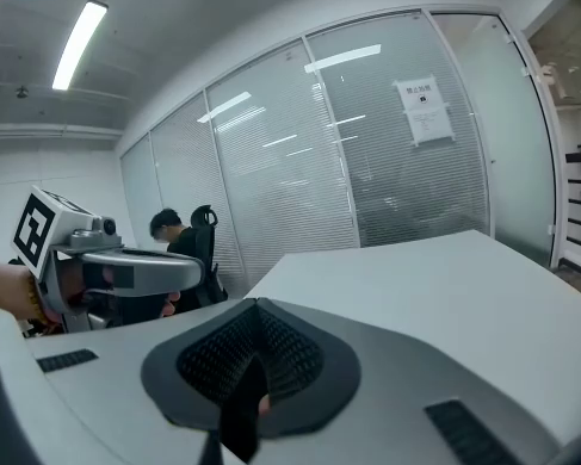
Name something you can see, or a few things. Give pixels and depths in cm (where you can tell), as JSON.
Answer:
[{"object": "person", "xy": [168, 230], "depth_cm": 114.5}, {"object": "glass wall", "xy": [353, 152]}]

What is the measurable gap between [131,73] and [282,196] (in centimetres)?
289.8

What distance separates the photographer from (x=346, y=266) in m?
0.718

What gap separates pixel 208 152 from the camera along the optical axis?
59.11 inches

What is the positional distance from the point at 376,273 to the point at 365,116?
1073mm

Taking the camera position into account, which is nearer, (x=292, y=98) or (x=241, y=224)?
(x=292, y=98)

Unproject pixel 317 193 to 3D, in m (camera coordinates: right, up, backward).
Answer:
(0.208, 0.285, -1.334)

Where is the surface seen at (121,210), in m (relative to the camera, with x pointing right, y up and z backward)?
(-2.561, 0.290, -2.038)

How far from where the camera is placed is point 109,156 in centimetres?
186.6

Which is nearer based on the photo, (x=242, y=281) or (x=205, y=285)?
(x=205, y=285)

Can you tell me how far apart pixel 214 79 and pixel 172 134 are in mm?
768

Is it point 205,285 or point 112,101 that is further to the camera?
point 112,101

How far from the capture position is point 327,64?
41.01 inches

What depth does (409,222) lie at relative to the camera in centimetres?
119.1

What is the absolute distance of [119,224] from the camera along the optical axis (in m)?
2.015

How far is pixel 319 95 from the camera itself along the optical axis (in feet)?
3.725

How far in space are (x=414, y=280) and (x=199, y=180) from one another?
180.0cm

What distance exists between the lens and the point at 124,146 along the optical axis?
1.883 m
